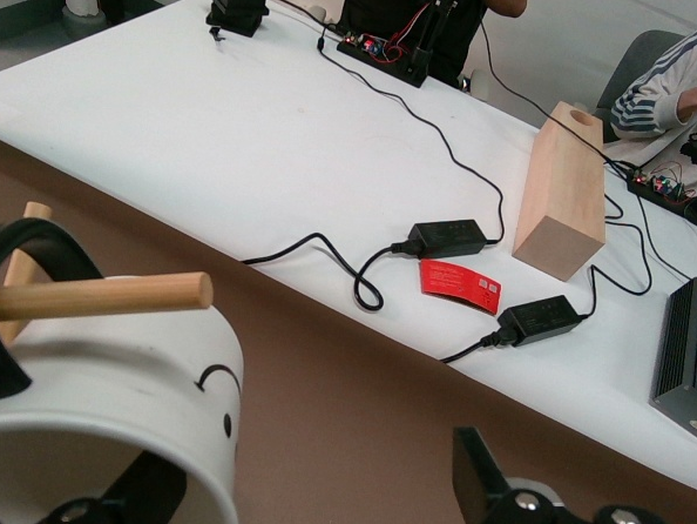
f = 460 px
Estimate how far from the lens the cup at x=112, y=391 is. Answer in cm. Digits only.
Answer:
12.5
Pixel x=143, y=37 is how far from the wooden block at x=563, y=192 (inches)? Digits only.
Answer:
29.0
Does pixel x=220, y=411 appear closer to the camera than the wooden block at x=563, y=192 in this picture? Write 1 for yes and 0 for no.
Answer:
1
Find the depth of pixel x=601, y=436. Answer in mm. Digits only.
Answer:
534
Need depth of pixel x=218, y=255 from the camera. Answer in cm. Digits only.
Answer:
53.1
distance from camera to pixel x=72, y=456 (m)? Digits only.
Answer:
0.167
